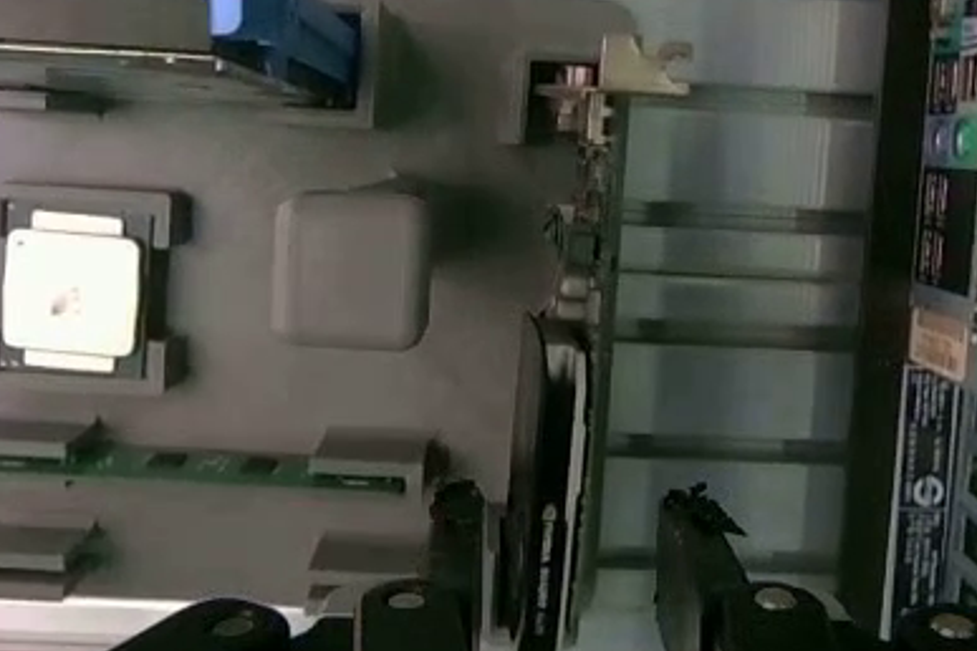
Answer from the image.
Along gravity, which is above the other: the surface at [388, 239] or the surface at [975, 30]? the surface at [388, 239]
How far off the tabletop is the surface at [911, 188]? 0.018 m
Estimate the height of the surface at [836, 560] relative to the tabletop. 0.000 m
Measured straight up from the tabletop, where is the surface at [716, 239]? 0.000 m
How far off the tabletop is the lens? 0.332 m
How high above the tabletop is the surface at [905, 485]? 0.016 m
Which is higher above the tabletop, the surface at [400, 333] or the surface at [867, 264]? the surface at [400, 333]
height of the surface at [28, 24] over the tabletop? 0.156 m
